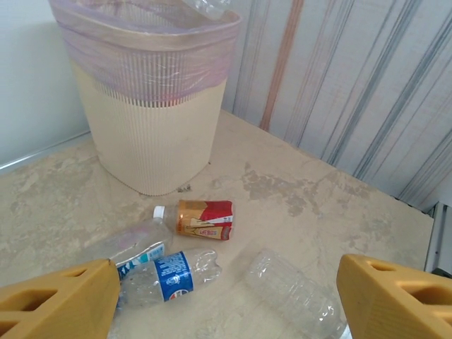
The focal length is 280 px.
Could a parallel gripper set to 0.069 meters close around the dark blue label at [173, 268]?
yes
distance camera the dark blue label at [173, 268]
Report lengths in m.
The camera is 0.363 meters from the dark blue label at [173, 268].
